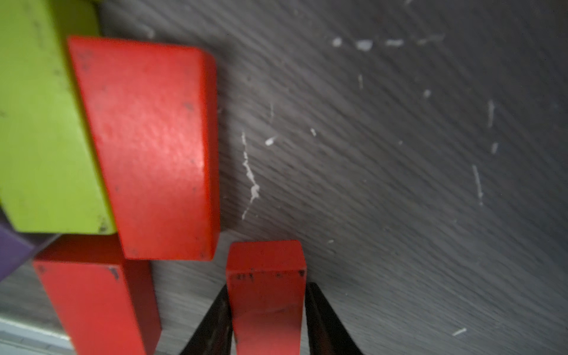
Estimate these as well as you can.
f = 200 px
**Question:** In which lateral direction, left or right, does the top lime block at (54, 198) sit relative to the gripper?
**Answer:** Left.

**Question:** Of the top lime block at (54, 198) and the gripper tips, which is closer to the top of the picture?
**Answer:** The top lime block at (54, 198).

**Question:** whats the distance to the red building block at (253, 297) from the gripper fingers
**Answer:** 0.9 in.

